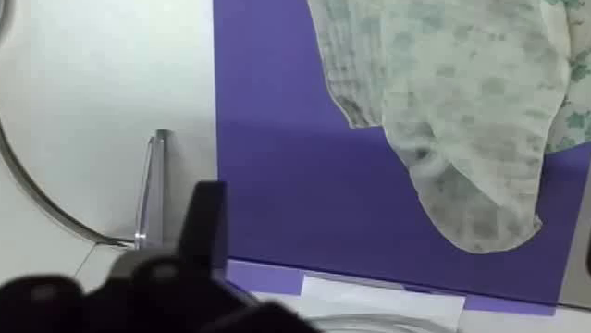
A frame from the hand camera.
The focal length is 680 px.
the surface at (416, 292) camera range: 533 mm
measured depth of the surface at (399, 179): 489 mm
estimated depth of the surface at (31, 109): 492 mm
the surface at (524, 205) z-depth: 459 mm
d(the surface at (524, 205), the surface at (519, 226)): 26 mm
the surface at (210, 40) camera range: 453 mm
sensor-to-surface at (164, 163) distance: 501 mm
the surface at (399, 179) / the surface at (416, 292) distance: 101 mm
